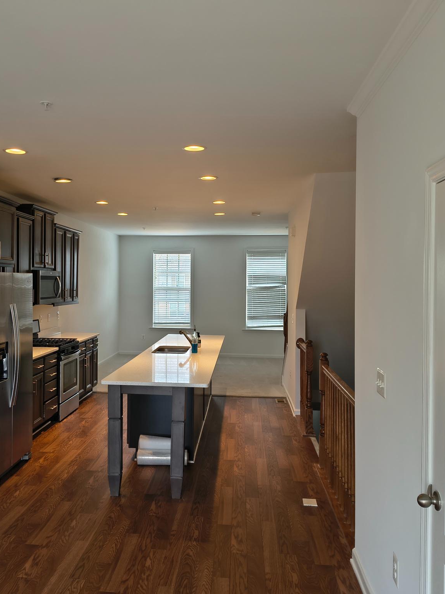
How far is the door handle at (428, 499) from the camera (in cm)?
198.4
